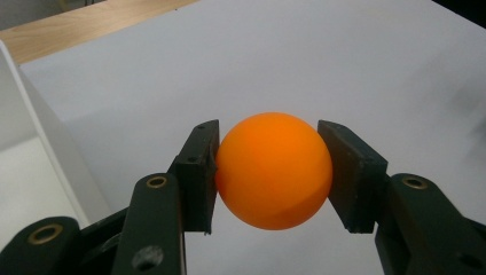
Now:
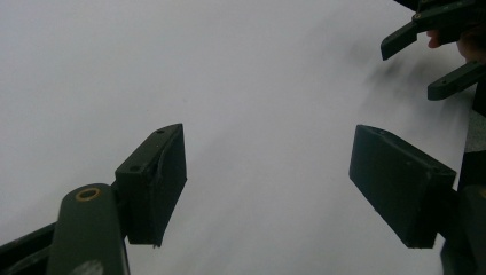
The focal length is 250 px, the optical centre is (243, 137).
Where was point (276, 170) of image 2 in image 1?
hidden
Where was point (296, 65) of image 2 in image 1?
[397, 107]
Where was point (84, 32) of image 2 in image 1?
[221, 63]
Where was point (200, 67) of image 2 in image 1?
[311, 101]
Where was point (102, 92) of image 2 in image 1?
[236, 115]
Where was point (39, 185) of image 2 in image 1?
hidden
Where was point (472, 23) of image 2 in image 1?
out of view
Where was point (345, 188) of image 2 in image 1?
hidden
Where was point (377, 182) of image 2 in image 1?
on the gripper
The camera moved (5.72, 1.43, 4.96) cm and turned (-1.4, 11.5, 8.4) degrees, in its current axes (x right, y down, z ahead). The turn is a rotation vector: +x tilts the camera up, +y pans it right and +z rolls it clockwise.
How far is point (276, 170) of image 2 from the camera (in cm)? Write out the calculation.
Same point in image 1: hidden, so can't triangulate
Estimated depth ≈ 20.8 cm
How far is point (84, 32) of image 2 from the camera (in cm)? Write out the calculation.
Same point in image 1: (221, 63)
Lens distortion: small
With the camera's turn undone = (221, 63) rotated by (1.4, -11.5, -8.4) degrees = (157, 61)
Shift in x = 157 - 84 = 73 px
Pixels from centre = 157 - 243 = -86 px
Depth = (focal length × move right - pixels from centre × move ahead) / shift = (250 × 5.72 - (-86) × 4.96) / 73 = (1430 - (-426.56)) / 73 = 1856.56 / 73 = 25.4 cm
